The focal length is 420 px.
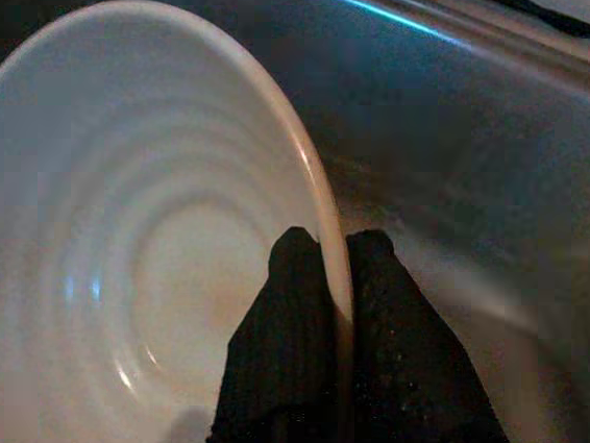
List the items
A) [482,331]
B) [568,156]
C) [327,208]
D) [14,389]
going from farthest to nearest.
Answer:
[482,331] → [568,156] → [14,389] → [327,208]

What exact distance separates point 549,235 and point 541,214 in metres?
0.015

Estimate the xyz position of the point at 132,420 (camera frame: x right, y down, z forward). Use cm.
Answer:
(-5.7, 7.0, 14.8)

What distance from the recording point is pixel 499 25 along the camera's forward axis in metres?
0.300

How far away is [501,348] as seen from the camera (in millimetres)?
296

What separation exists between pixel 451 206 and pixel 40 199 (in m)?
0.261

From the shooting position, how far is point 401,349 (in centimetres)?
6.0

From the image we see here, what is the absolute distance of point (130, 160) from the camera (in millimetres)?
144

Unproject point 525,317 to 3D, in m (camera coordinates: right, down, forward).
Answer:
(0.165, 0.069, 0.292)

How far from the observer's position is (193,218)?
0.457 feet

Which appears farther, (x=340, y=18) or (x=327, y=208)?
(x=340, y=18)

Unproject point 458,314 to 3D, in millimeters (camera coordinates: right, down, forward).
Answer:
(125, 71, 316)

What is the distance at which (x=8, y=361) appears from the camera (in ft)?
0.509

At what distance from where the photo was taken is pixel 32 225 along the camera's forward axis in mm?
156

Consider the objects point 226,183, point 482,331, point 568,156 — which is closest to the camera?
point 226,183

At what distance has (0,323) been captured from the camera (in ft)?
0.513

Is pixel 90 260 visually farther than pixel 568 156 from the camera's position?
No

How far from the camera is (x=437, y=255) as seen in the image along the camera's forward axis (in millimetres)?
329

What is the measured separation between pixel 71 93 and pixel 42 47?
1.7 cm

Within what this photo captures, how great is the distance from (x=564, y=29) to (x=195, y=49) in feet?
1.036

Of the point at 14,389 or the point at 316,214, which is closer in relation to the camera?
the point at 316,214

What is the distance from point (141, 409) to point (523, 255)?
263 millimetres

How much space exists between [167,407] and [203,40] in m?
0.120
